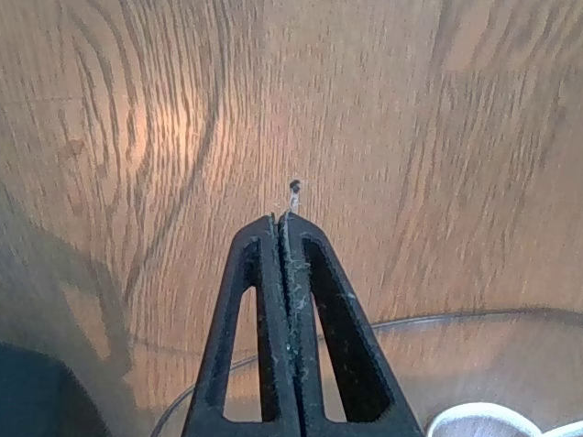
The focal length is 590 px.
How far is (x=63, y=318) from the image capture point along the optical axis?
0.526 m

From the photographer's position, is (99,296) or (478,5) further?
(99,296)

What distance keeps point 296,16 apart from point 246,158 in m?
0.111

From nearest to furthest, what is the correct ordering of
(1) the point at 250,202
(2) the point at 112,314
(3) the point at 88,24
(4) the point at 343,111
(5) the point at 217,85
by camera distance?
(3) the point at 88,24 < (5) the point at 217,85 < (4) the point at 343,111 < (1) the point at 250,202 < (2) the point at 112,314

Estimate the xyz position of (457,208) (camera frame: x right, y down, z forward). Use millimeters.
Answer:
(143, -7, 537)

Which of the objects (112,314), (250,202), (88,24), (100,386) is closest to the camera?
(88,24)

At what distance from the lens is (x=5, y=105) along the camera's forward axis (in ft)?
1.305

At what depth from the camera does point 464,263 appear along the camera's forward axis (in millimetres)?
579

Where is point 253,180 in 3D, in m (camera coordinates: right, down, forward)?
(-0.033, -0.029, 0.476)

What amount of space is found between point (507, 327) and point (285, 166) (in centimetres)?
33.9

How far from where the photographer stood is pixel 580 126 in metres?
0.514

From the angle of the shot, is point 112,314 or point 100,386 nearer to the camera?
point 112,314

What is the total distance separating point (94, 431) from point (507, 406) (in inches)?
20.11

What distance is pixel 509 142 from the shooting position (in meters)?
0.505

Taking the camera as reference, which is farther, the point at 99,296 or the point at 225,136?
the point at 99,296

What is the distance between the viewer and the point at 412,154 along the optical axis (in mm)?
491

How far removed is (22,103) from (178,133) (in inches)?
4.36

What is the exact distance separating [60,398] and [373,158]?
1.064 feet

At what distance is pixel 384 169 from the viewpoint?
1.622 ft

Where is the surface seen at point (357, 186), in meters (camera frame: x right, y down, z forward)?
(0.052, -0.025, 0.499)

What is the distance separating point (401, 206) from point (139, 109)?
0.237 m

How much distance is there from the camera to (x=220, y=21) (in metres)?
0.396

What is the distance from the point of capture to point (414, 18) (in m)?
0.424
